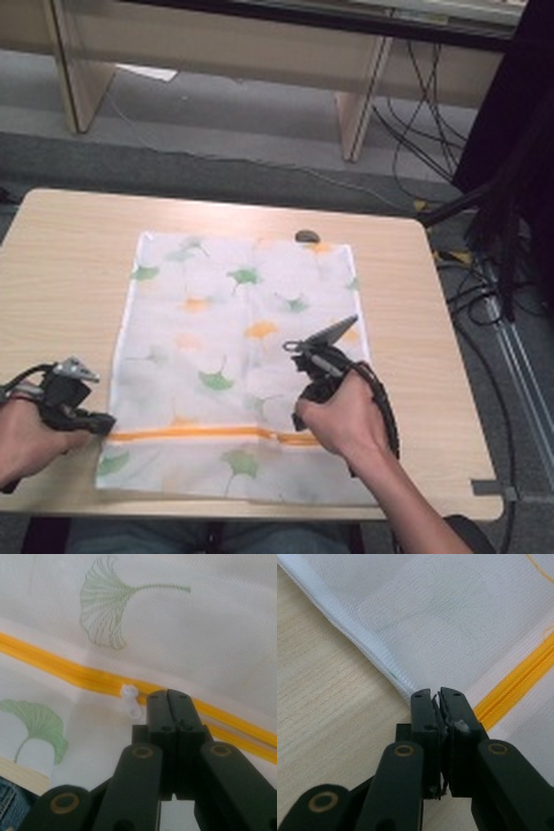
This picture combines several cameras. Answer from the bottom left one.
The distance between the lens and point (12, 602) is 6.5 in.
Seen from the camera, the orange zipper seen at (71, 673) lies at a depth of 6.2 in.
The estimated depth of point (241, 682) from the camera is 5.5 in.
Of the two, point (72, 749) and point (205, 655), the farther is point (72, 749).
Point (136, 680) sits 5.9 in from the camera.
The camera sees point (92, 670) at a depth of 6.0 in.
